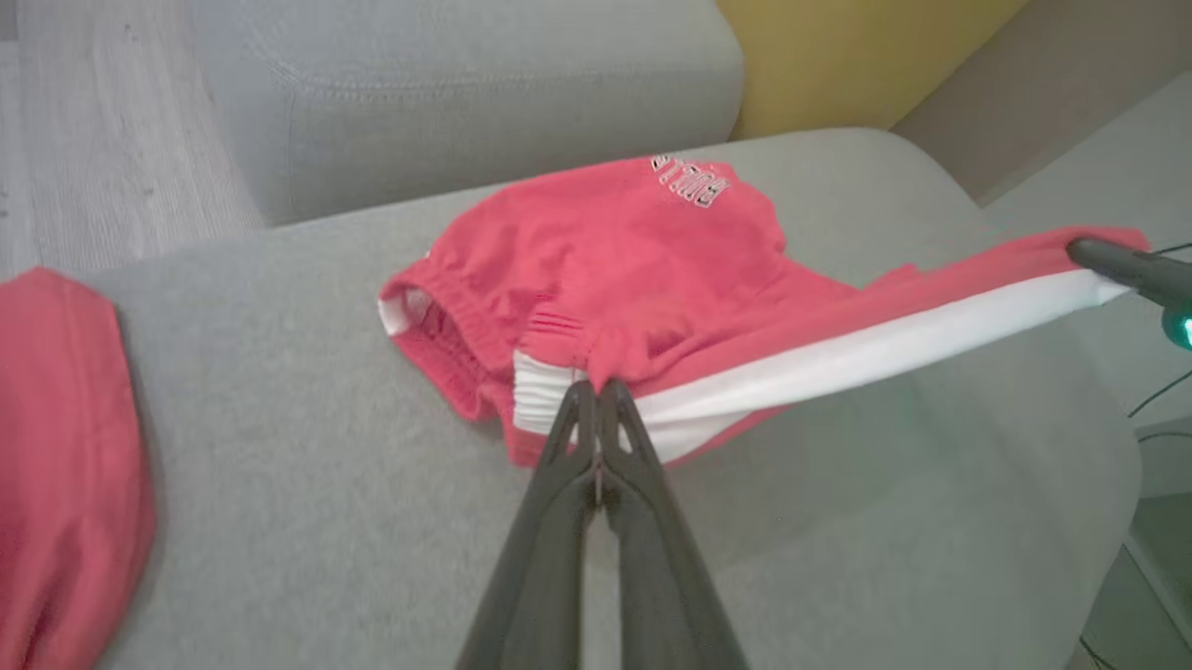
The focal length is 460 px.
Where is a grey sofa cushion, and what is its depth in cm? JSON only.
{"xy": [403, 99], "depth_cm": 37.1}
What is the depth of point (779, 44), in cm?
56.8
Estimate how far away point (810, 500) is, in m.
0.264
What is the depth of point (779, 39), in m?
0.565
